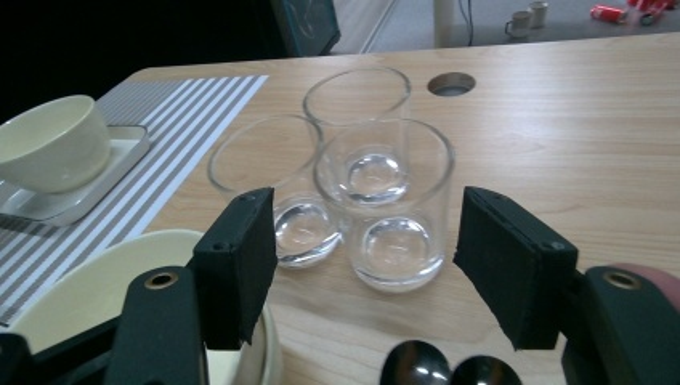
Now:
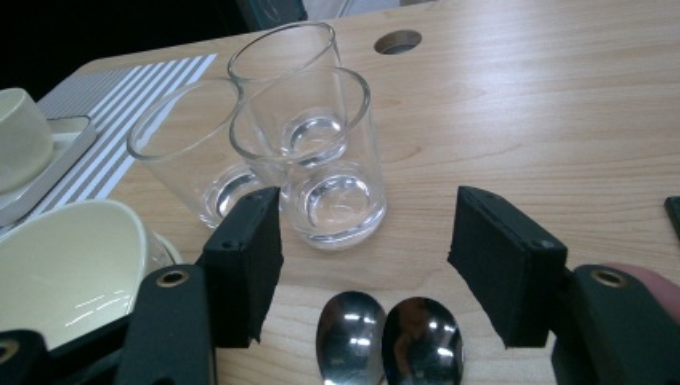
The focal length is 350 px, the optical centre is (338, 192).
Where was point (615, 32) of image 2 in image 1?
[676, 99]
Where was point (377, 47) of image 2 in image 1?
[430, 86]
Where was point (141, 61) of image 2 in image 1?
[193, 74]
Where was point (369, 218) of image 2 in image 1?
[428, 265]
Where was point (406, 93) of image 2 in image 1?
[461, 139]
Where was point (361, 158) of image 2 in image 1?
[439, 213]
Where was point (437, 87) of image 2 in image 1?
[492, 135]
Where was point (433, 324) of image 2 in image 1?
out of view
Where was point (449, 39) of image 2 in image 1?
[504, 87]
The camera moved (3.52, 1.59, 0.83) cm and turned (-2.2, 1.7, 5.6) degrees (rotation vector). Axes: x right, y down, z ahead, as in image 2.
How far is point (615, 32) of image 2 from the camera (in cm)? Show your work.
Match in image 1: (676, 99)
Lens distortion: small
Corrected for the turn = (676, 99) rotated by (2.2, -1.7, -5.6) degrees = (650, 55)
Parallax in x = 650 − 615 = 35 px
Pixels from centre = 650 − 338 = 312 px
Depth = (focal length × move right − pixels from centre × move ahead) ÷ parallax = (350 × 3.52 − 312 × 0.83) ÷ 35 = (1232 − 258.96) ÷ 35 = 973.04 ÷ 35 = 27.8 cm
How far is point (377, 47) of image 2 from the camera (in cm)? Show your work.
Match in image 1: (430, 86)
Lens distortion: small
Corrected for the turn = (430, 86) rotated by (2.2, -1.7, -5.6) degrees = (409, 64)
Parallax in x = 409 − 377 = 32 px
Pixels from centre = 409 − 338 = 71 px
Depth = (focal length × move right − pixels from centre × move ahead) ÷ parallax = (350 × 3.52 − 71 × 0.83) ÷ 32 = (1232 − 58.93) ÷ 32 = 1173.07 ÷ 32 = 36.7 cm
